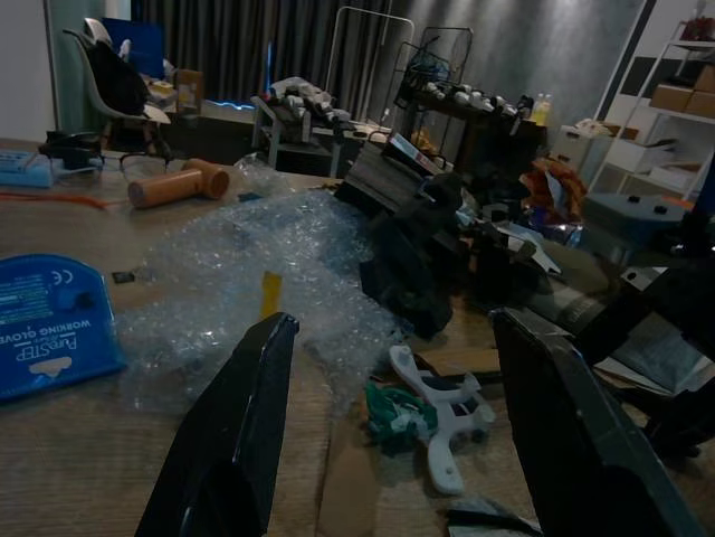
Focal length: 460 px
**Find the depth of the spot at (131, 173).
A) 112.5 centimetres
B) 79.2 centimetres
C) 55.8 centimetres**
C

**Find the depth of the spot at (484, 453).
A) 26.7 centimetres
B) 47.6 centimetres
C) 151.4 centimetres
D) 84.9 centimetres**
A

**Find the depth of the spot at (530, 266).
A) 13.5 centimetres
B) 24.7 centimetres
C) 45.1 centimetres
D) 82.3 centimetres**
C

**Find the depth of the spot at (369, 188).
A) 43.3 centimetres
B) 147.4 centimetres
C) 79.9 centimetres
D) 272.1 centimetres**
A

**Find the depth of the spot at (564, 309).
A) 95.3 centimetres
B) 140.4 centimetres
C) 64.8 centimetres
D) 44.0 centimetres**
D

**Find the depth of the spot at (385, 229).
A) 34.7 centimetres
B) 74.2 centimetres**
A

